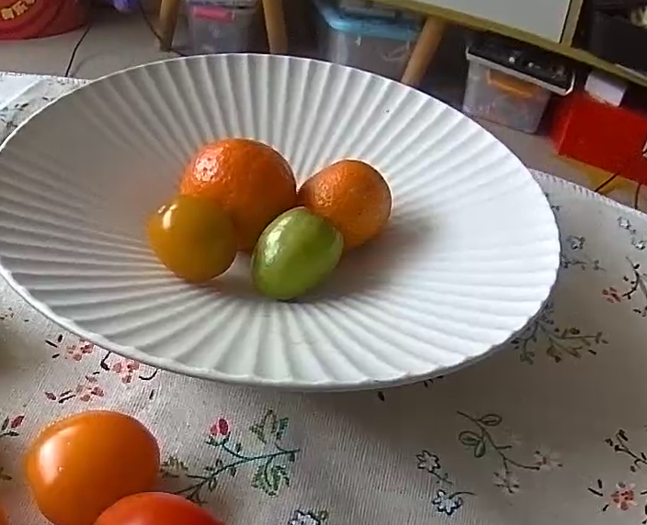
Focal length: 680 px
**Question:** What is the depth value of the spot at pixel column 574, row 430, in mm? Leave out the unit.
**Answer:** 235

**Question:** which is deeper the spot at pixel column 275, row 486 or the spot at pixel column 312, row 46
**Answer:** spot at pixel column 312, row 46

**Question:** Q: distance between the spot at pixel column 312, row 46 and the spot at pixel column 574, row 430, in mm? Leave out the unit.
**Answer:** 1109

**Question:** Let me know whether the spot at pixel column 33, row 320 is farther from the camera than 130 millimeters. Answer yes or no.
**Answer:** Yes.

**Question:** what is distance between the spot at pixel column 275, row 486 and the spot at pixel column 49, row 72
(in mm) Leave out the unit.
**Answer:** 1095

**Question:** What's the camera depth reading for the spot at pixel column 49, row 72, in mm? Leave out the unit.
**Answer:** 1102

**Question:** What's the spatial distance between the spot at pixel column 542, row 39 and the spot at pixel column 33, row 320, in mm? Leave out the unit.
**Answer:** 1019

